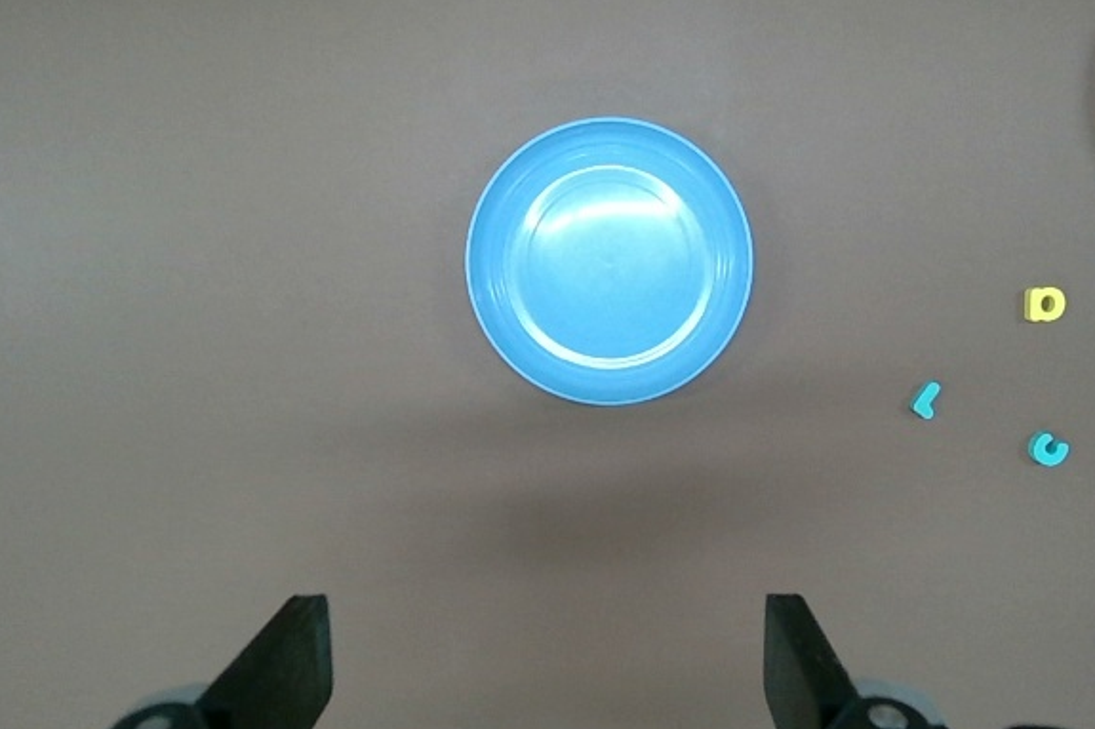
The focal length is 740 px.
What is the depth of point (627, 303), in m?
0.526
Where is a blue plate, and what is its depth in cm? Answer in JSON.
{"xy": [610, 236], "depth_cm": 52.3}
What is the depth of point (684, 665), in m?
0.560
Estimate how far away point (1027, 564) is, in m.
0.548
